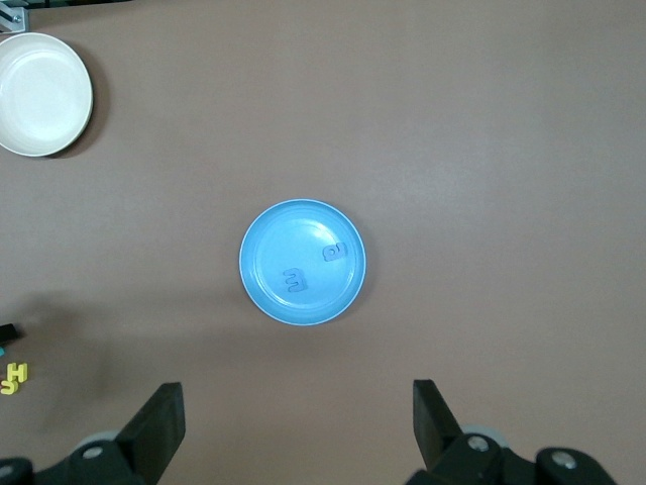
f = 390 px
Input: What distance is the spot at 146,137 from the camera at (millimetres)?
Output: 642 mm
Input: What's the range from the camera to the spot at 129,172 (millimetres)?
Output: 647 mm
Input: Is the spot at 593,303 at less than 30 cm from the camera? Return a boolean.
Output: false
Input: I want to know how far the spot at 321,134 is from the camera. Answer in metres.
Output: 0.619 m
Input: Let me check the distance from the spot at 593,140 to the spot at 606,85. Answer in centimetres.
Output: 8.4 cm
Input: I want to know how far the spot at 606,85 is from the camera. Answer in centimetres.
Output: 58.0 cm
